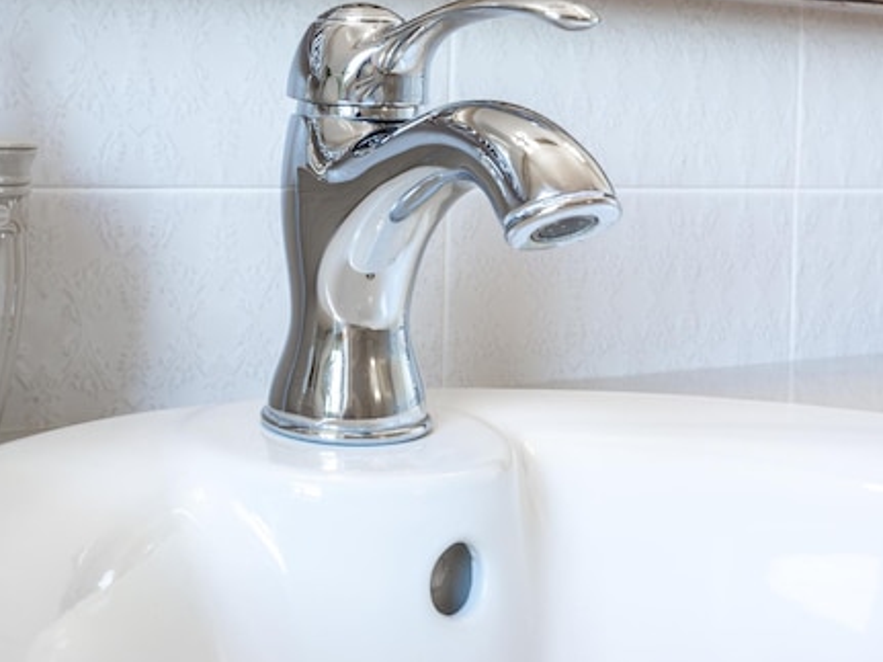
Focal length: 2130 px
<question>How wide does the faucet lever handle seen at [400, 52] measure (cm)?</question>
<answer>~3.7 centimeters.</answer>
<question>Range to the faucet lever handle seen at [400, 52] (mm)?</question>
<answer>~709 millimeters.</answer>
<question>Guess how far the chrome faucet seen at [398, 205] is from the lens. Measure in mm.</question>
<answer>~716 millimeters.</answer>
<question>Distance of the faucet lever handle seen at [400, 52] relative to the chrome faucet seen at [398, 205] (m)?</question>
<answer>~0.051 meters.</answer>
